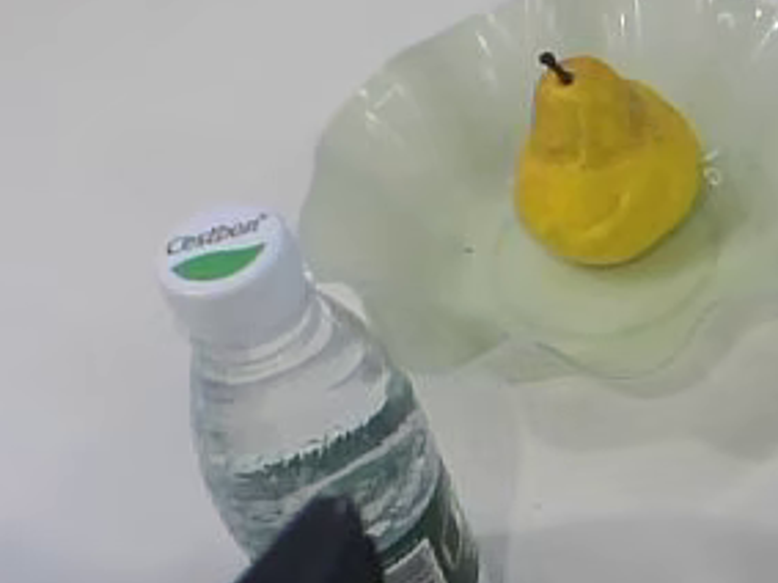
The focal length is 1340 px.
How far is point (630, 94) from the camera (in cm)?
49.7
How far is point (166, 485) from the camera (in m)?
0.498
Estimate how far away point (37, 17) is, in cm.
75.4
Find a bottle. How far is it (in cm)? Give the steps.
Position in the image: (320, 438)
Opposite edges: (216, 505), (425, 415)
Size in pixels = sqrt((425 - 216)^2 + (505 - 415)^2) = 228 px
Physical size ≈ 5.8 cm
Distance from the camera = focal length * physical size / size in pixels = 1340 * 5.8 / 228 = 34.1 cm
